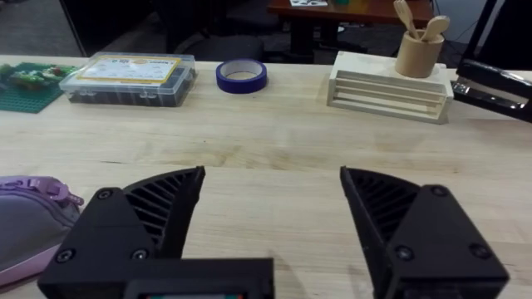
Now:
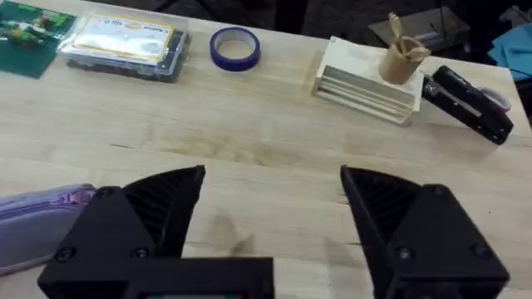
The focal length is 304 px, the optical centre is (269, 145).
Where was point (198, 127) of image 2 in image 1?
[203, 140]
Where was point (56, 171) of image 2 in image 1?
hidden
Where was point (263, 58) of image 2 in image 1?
[271, 82]
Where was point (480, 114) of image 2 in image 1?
[527, 100]
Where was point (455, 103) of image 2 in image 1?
[493, 97]
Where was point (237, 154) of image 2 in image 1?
[249, 161]
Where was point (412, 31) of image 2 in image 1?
hidden
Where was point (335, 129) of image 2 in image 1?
[360, 131]
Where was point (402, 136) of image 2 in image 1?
[442, 132]
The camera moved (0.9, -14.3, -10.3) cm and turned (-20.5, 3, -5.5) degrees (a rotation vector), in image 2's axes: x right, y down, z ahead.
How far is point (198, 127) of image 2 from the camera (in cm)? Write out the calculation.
In image 1: (203, 140)
Lens distortion: small
With the camera's turn undone = (203, 140) rotated by (20.5, -3, 5.5) degrees = (186, 17)
Disparity in y = 17 - 127 = -110 px
Pixels from centre = 17 - 145 = -128 px
Depth = (focal length * move down - pixels from centre * move ahead) / disparity = (304 * (-14.3) - (-128) * (-10.3)) / (-110) = (-4347.2 - 1318.4) / (-110) = -5665.6 / (-110) = 51.5 cm
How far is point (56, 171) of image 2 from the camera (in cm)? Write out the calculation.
In image 1: hidden, so can't triangulate
Depth ~ 45.4 cm
